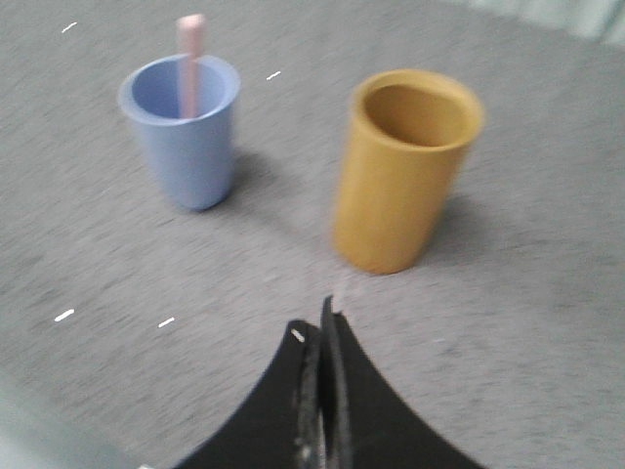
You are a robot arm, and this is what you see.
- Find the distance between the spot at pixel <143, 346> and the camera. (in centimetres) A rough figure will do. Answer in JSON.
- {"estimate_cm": 34}
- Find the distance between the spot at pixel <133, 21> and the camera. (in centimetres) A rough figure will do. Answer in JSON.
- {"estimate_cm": 61}
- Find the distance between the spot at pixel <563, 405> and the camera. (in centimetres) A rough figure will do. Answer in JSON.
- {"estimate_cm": 32}
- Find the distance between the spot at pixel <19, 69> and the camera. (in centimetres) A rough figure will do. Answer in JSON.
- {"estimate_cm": 54}
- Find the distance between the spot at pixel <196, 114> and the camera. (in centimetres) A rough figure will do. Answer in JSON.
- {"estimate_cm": 33}
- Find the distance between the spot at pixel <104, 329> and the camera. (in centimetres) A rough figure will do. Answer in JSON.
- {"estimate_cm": 34}
